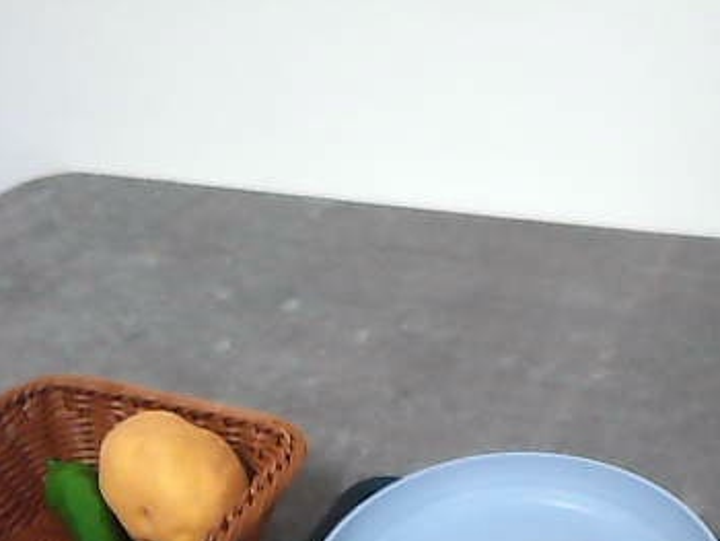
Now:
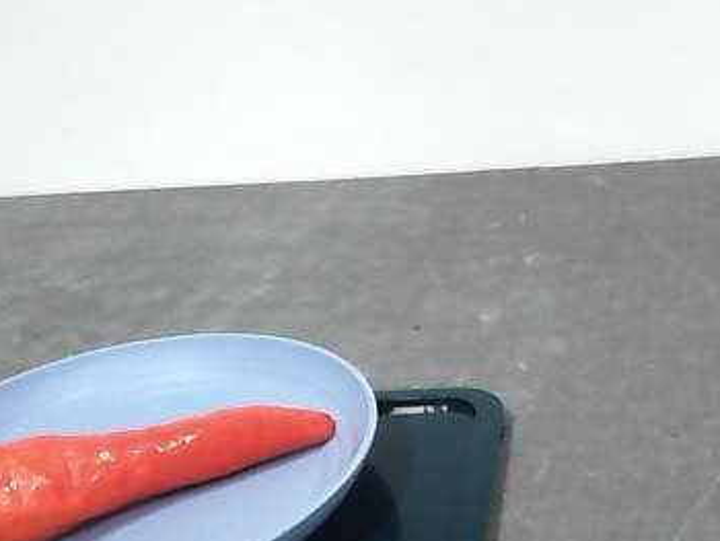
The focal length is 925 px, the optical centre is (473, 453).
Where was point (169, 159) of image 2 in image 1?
[511, 192]
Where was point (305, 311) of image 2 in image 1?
[642, 411]
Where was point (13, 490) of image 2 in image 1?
out of view
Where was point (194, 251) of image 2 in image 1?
[534, 310]
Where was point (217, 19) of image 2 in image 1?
[585, 75]
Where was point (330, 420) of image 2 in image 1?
out of view
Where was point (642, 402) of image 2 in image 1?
out of view
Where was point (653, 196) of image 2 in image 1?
out of view
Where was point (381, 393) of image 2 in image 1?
out of view
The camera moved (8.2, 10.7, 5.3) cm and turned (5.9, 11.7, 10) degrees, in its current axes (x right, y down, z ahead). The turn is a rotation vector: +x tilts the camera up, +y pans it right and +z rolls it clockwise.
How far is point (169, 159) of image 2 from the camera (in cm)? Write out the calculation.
Match in image 1: (511, 192)
Lens distortion: small
Corrected for the turn = (511, 192) rotated by (-5.9, -11.7, -10) degrees = (285, 302)
Disparity in y = 302 - 159 = 143 px
Pixels from centre = 302 - 453 = -151 px
Depth = (focal length · move down - pixels from centre · move ahead) / disparity = (925 · 10.7 - (-151) · 5.3) / 143 = (9897.5 - (-800.3)) / 143 = 10697.8 / 143 = 74.8 cm
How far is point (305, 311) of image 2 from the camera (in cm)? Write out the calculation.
Match in image 1: (642, 411)
Lens distortion: small
Corrected for the turn = (642, 411) rotated by (-5.9, -11.7, -10) degrees = (451, 494)
Disparity in y = 494 - 311 = 183 px
Pixels from centre = 494 - 453 = 41 px
Depth = (focal length · move down - pixels from centre · move ahead) / disparity = (925 · 10.7 - 41 · 5.3) / 183 = (9897.5 - 217.3) / 183 = 9680.2 / 183 = 52.9 cm
